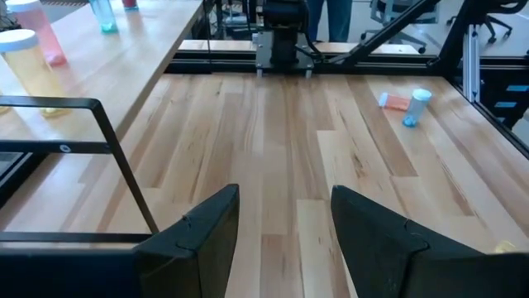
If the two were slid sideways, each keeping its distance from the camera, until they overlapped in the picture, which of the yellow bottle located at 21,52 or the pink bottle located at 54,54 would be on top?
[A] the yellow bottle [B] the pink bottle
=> [A]
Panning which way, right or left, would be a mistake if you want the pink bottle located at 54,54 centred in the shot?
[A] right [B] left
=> [A]
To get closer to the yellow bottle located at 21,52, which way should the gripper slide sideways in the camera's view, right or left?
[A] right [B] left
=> [B]
